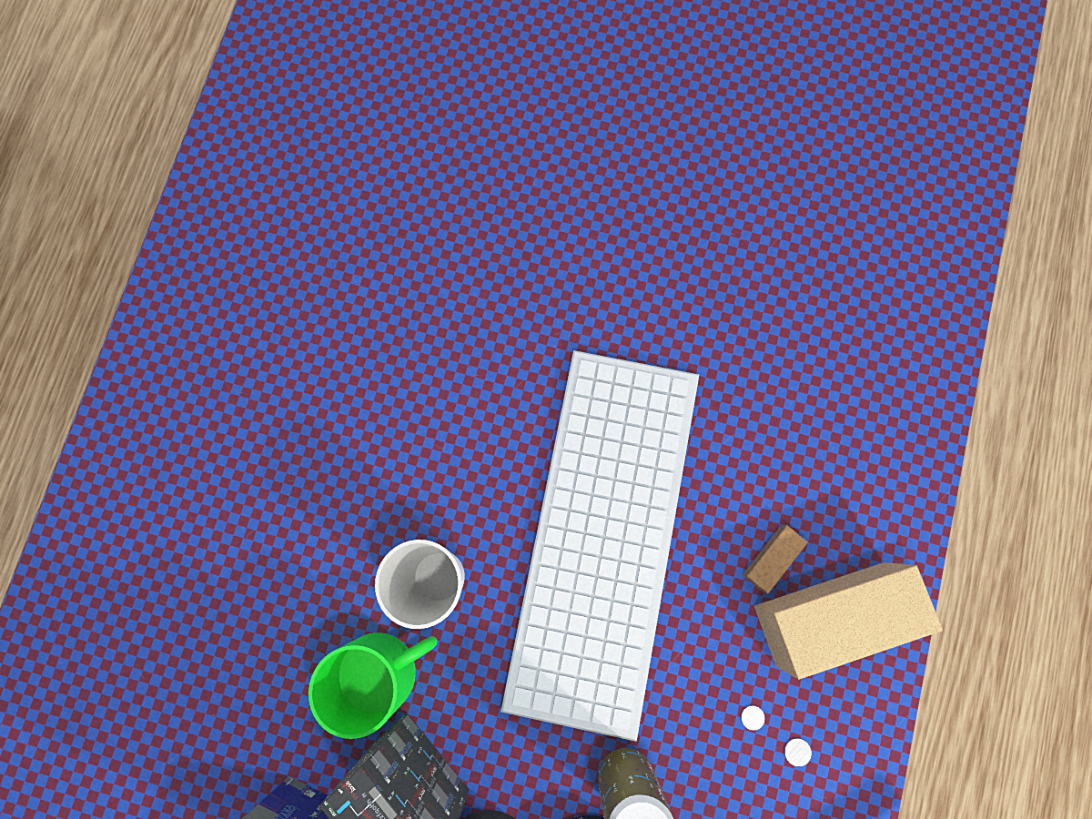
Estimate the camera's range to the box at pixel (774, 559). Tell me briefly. About 69.8cm from the camera.
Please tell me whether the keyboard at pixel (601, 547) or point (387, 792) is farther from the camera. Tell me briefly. The more distant is the keyboard at pixel (601, 547).
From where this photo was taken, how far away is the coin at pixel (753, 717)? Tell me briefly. Depth: 69.1cm.
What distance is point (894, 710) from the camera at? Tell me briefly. Around 69.2cm.
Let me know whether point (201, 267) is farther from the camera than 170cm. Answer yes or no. No.
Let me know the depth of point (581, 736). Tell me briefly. Around 69.2cm.
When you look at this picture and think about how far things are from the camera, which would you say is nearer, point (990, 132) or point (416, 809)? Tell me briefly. The nearer one is point (416, 809).
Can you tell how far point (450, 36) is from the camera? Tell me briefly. I'd say 82.0cm.
